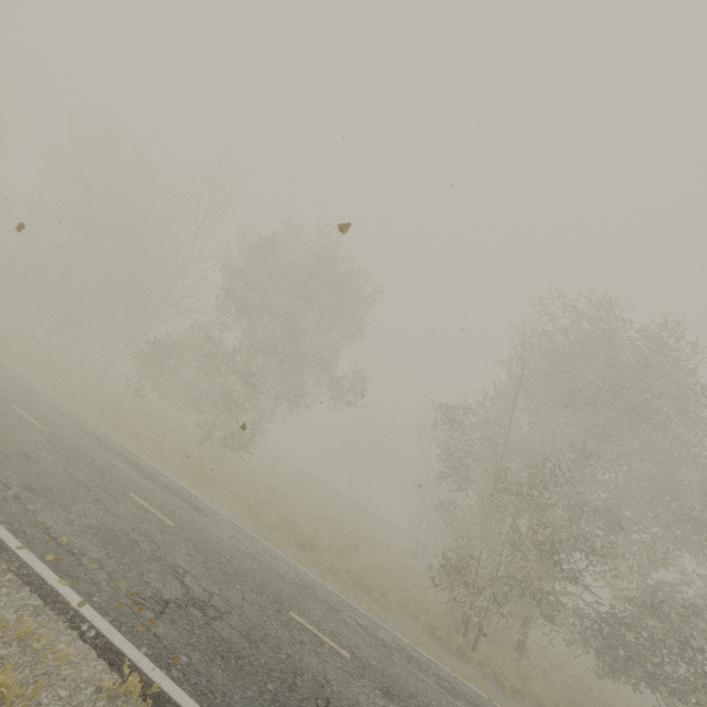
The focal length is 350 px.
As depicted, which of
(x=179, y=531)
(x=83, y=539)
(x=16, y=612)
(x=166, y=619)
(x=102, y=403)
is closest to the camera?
(x=16, y=612)

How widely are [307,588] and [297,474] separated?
28412 millimetres

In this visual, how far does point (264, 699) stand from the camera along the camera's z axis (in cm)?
503

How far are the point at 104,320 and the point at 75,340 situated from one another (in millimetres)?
2567

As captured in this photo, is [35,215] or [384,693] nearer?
[384,693]

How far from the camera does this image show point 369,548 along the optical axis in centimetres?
1820

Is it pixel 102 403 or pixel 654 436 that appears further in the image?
pixel 102 403

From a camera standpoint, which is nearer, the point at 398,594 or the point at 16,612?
the point at 16,612

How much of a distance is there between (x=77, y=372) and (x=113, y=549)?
20.3 metres

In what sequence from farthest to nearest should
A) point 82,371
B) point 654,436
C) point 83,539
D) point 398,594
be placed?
point 82,371
point 654,436
point 398,594
point 83,539

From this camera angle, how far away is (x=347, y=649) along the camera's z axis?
24.8 feet

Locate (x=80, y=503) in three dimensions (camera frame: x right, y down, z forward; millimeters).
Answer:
(-5656, 3096, 7312)

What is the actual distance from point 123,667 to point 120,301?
27406mm

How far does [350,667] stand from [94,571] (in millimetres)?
5048

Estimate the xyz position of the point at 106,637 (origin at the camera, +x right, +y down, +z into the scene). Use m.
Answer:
(-3.25, 3.75, 4.66)

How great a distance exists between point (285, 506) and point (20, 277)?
22774 mm

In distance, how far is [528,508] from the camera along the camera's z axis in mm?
14250

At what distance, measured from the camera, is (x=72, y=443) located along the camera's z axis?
10180 millimetres

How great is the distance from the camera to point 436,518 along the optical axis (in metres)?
27.4

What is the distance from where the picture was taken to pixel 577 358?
691 inches

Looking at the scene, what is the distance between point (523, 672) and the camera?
13.3 meters
